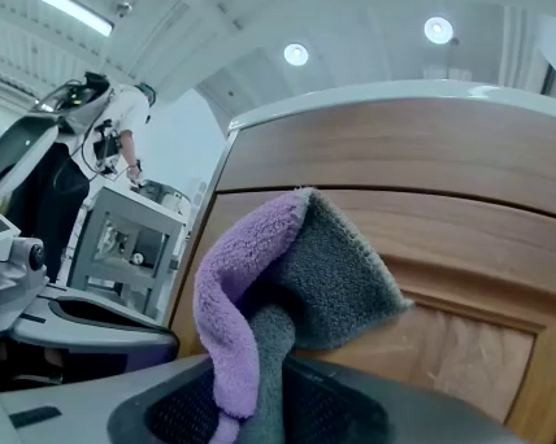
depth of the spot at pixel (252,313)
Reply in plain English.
About 3.5 inches from the camera.
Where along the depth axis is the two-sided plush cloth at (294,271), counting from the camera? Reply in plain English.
The two-sided plush cloth at (294,271) sits about 3.6 inches away.
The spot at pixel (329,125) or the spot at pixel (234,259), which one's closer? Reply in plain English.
That would be the spot at pixel (234,259).
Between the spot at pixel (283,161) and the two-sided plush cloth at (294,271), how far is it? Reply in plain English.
Best guess: 3.5 inches.
